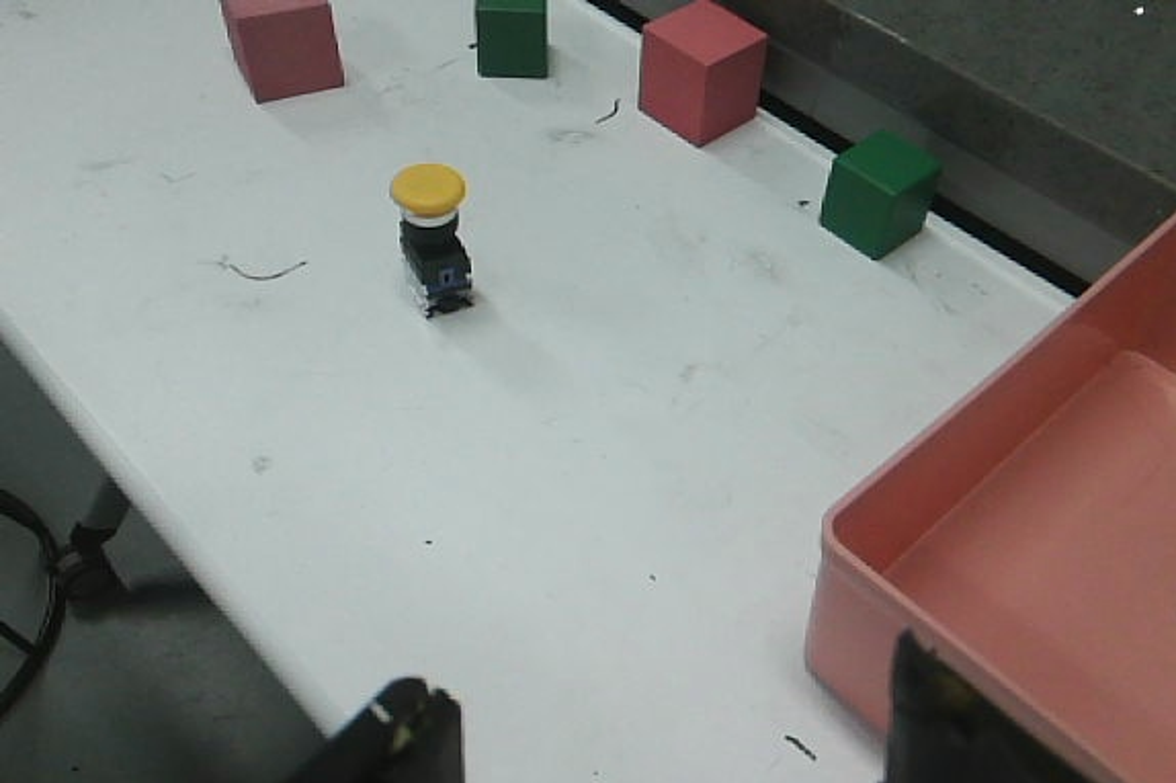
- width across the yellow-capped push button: 4 centimeters
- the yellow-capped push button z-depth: 52 centimeters
